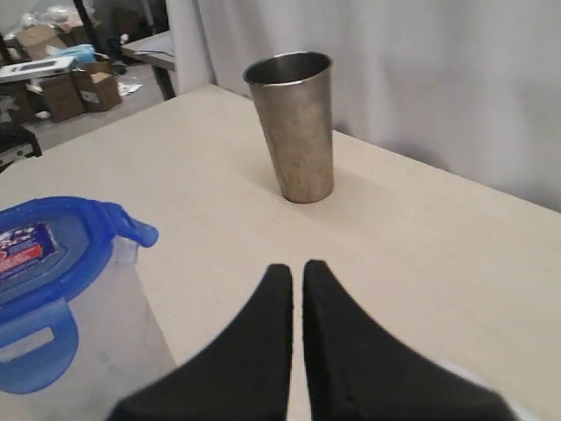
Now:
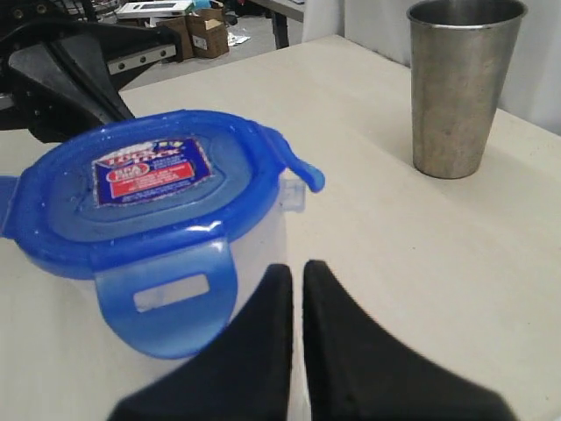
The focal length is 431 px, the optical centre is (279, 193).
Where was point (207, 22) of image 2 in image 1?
[94, 75]
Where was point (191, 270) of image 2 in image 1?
[38, 326]
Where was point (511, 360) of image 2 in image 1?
hidden
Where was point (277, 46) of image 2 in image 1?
[164, 96]
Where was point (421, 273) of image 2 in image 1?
hidden
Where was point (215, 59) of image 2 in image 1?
[108, 111]
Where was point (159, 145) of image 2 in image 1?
[15, 233]
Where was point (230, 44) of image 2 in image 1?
[123, 94]
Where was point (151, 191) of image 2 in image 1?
[7, 273]
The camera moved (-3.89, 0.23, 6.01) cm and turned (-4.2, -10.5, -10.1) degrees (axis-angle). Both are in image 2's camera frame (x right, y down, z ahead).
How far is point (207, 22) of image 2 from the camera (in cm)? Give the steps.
Same point in image 1: (94, 75)
Lens distortion: small
With the camera's turn undone = (94, 75) rotated by (4.2, 10.5, 10.1) degrees = (203, 25)
Disparity in x = 203 - 207 = -4 px, too small to triangulate
Depth by eye ≈ 328.9 cm
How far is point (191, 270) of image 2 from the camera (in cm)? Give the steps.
Same point in image 1: (38, 326)
Lens distortion: small
With the camera's turn undone = (38, 326) rotated by (4.2, 10.5, 10.1) degrees = (121, 250)
Disparity in x = 121 - 191 = -70 px
Pixels from centre = 121 - 279 = -158 px
Depth = (focal length · move right - pixels from centre · move ahead) / disparity = (431 · (-3.89) - (-158) · 6.01) / (-70) = (-1676.59 - (-949.58)) / (-70) = -727.01 / (-70) = 10.4 cm
